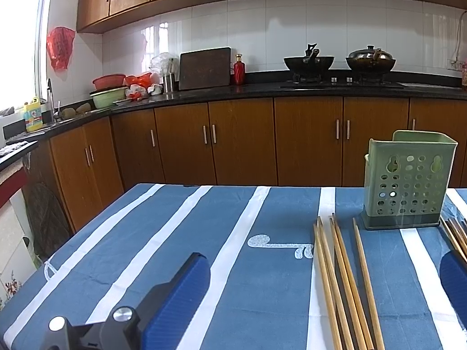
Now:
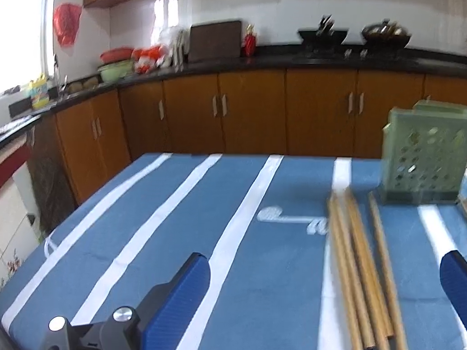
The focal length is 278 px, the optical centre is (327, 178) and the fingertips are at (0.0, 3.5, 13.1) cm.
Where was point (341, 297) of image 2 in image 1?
[326, 316]
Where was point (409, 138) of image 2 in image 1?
[388, 166]
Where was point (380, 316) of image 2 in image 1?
[363, 333]
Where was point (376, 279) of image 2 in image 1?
[359, 299]
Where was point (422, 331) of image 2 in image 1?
[403, 345]
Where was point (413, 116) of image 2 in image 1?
[391, 144]
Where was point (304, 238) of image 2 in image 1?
[292, 263]
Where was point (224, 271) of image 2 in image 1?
[217, 295]
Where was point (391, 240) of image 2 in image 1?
[374, 262]
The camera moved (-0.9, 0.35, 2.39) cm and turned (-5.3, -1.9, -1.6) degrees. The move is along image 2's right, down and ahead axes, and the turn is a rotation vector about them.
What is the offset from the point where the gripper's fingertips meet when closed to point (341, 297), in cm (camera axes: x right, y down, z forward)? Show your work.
Same point in image 1: (326, 316)
Lens distortion: too large to triangulate
Estimated depth ~ 24.7 cm
Right of the camera ~ 1.3 cm
Down from the camera ~ 11.3 cm
From the fingertips = (right, down, depth) - fingertips = (1.3, 11.3, 24.7) - (0.0, 3.5, 13.1) = (1.3, 7.8, 11.6) cm
Between the fingers? no
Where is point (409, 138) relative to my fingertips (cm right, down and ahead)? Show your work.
Same point in image 1: (388, 166)
Lens distortion: too large to triangulate
Estimated depth ~ 35.4 cm
Right of the camera ~ 10.9 cm
Down from the camera ~ -5.3 cm
From the fingertips = (right, down, depth) - fingertips = (10.9, -5.3, 35.4) - (0.0, 3.5, 13.1) = (10.9, -8.8, 22.3) cm
Between the fingers? no
